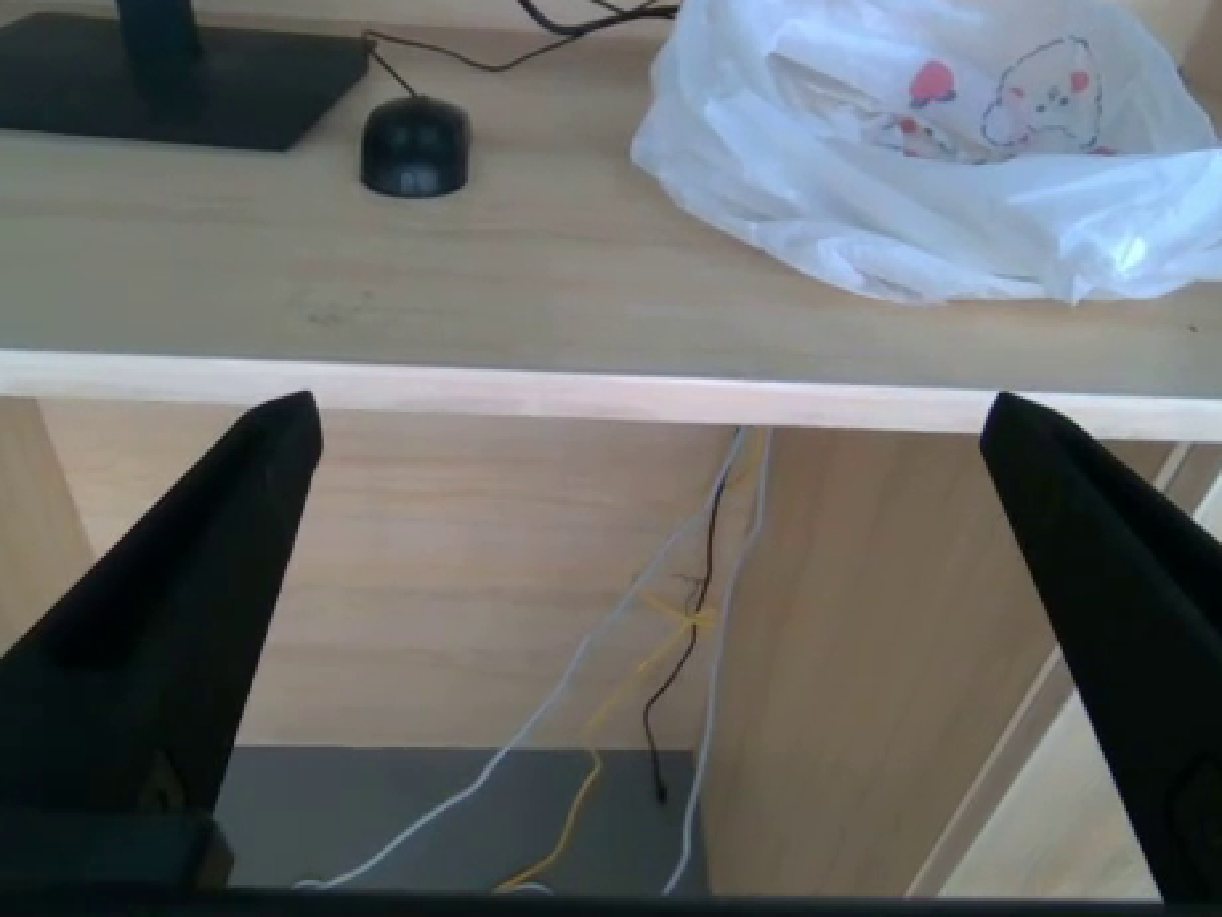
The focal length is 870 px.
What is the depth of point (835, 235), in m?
0.360
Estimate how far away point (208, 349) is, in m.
0.300
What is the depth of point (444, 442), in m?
0.943
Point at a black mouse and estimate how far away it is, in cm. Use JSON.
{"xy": [415, 155], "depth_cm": 42.0}
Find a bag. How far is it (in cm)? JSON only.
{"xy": [928, 123], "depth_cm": 54.6}
